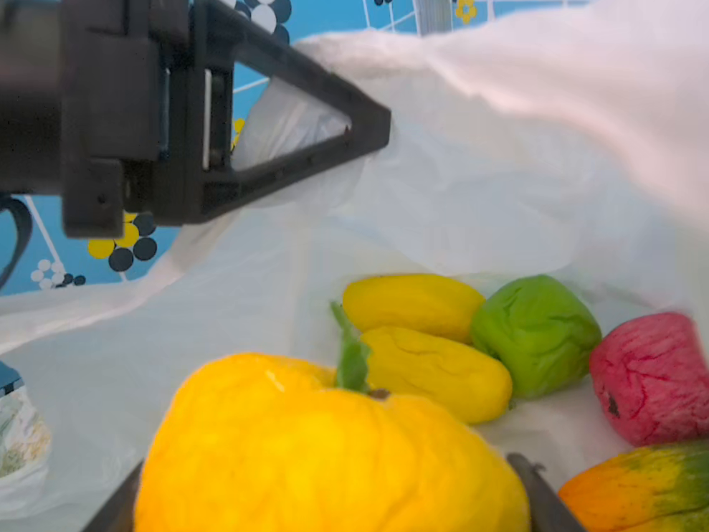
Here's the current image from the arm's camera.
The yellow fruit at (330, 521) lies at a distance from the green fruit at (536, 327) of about 27.4cm.
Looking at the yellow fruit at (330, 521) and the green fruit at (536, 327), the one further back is the green fruit.
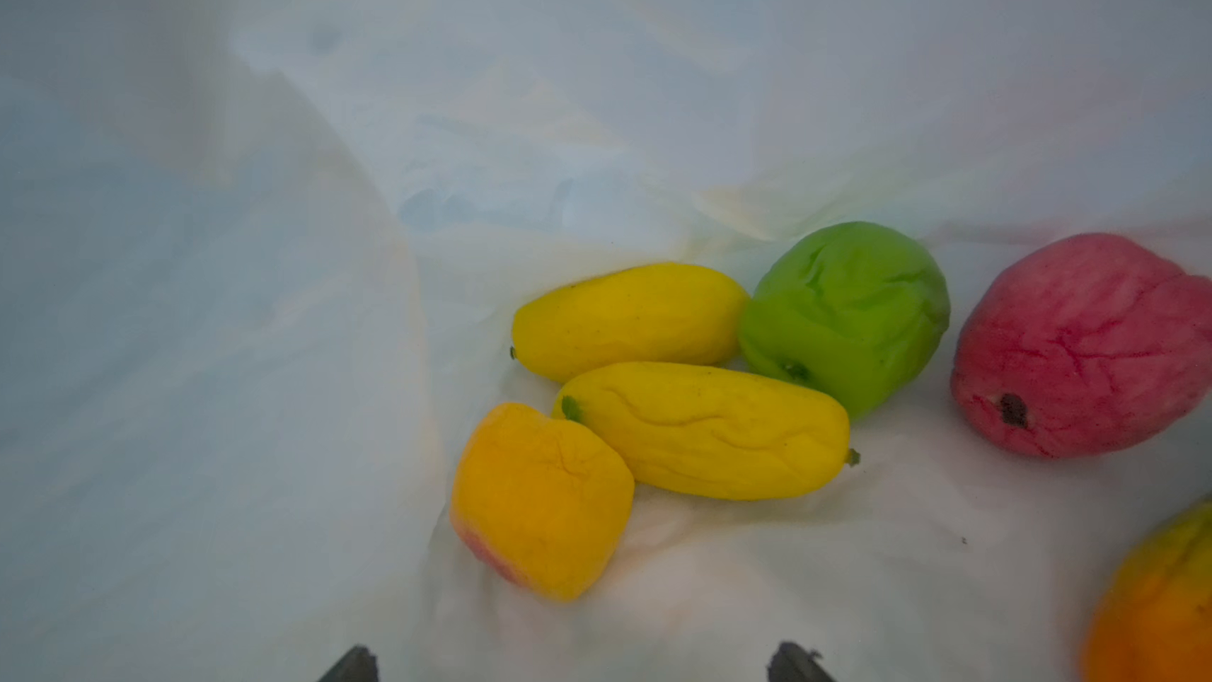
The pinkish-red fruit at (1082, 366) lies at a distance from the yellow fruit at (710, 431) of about 12.0cm.
